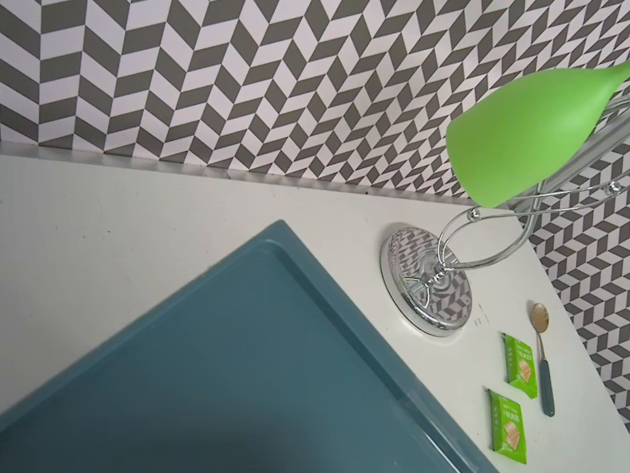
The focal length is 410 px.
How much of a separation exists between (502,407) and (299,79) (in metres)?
0.431

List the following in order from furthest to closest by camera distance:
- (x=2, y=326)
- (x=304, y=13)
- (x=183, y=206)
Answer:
(x=183, y=206)
(x=304, y=13)
(x=2, y=326)

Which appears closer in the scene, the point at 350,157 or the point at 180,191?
the point at 180,191

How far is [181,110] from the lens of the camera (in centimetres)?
39.4

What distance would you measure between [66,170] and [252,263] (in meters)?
0.316

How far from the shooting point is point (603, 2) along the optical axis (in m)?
0.481

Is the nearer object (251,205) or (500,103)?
(500,103)

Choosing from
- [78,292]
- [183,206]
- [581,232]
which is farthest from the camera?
[581,232]

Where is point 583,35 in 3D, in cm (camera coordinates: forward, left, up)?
(51.5, -32.1, 22.4)

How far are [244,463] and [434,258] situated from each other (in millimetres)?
492

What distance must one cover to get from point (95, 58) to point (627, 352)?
0.905 metres

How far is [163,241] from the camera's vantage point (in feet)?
1.243

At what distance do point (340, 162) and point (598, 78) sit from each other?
0.294m

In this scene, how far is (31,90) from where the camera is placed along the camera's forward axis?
0.327 m

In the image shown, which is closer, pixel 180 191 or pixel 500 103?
pixel 500 103

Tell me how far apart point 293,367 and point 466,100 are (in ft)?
1.651

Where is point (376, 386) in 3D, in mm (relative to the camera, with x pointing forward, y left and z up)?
(124, -19, -44)

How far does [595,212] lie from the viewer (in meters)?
0.784

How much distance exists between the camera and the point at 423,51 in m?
0.445

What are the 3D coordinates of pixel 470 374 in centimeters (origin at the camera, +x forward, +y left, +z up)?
(50.9, -19.8, -16.6)

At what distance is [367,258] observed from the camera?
51.6cm

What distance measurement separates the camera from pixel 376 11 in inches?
15.16

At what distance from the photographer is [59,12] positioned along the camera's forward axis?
0.293 m
